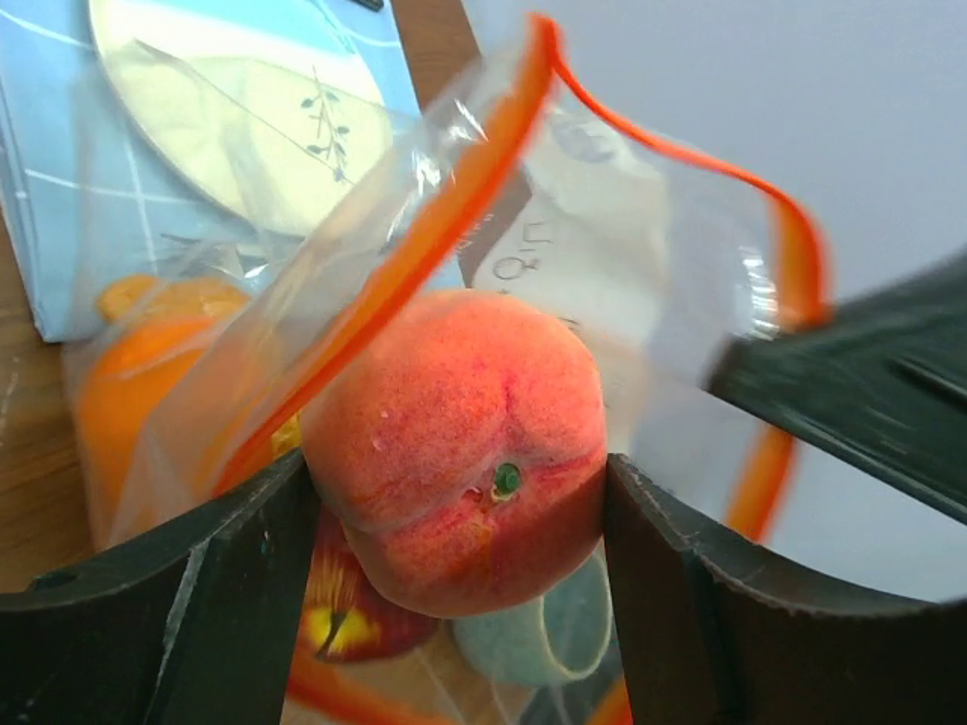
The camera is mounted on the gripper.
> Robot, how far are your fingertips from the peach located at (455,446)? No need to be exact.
3 cm in a straight line.
